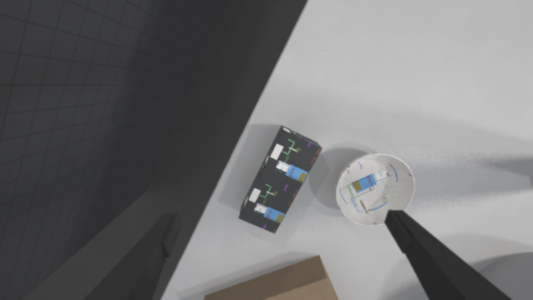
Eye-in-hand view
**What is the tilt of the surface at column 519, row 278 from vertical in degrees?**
roughly 7°

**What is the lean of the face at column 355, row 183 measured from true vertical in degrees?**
roughly 90°

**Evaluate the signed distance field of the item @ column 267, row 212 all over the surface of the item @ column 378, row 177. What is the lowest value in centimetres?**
roughly 4.3 cm

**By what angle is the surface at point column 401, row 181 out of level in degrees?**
roughly 53°

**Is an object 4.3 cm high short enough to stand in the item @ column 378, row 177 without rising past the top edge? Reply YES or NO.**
NO

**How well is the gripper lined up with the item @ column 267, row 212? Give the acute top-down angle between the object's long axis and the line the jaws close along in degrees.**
roughly 64°

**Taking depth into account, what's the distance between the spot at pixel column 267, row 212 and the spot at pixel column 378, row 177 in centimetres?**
roughly 17.2 cm

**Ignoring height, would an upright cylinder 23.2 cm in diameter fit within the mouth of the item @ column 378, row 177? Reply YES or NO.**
NO

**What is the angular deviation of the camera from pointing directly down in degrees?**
roughly 15°

